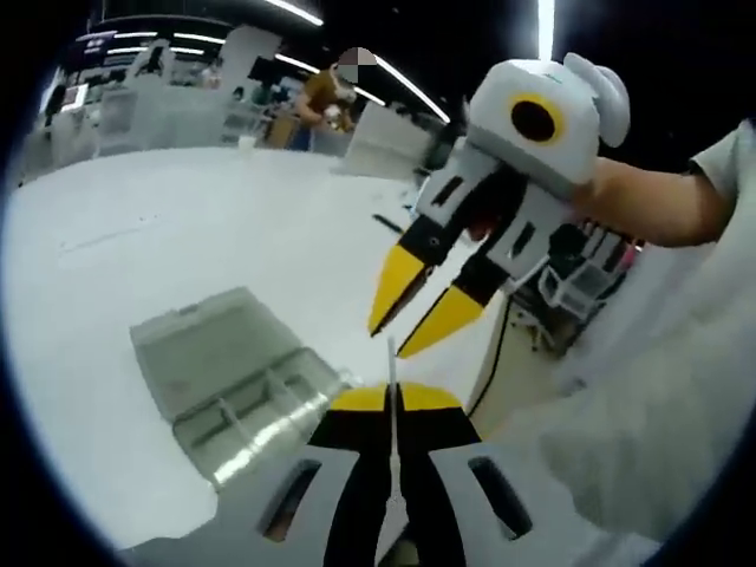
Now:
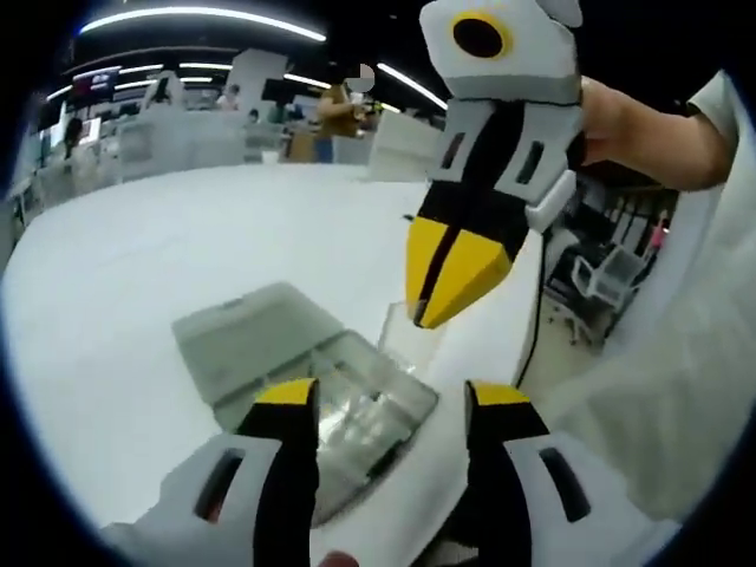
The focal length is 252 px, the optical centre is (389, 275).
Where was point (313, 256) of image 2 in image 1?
[276, 257]
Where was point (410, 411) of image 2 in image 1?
hidden
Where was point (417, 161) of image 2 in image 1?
[393, 157]
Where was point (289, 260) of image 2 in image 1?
[251, 260]
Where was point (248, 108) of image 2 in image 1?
[234, 85]
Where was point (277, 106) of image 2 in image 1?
[262, 86]
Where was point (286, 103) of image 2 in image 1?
[272, 84]
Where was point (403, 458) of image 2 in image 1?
hidden
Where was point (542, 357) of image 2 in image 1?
[502, 363]
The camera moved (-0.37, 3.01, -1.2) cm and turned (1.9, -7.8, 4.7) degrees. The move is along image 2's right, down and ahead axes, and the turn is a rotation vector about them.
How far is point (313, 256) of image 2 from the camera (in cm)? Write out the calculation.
In image 1: (276, 257)
Lens distortion: too large to triangulate
Estimated depth ≈ 43.8 cm
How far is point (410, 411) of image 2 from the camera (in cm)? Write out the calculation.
In image 1: hidden, so can't triangulate
Estimated depth ≈ 20.3 cm
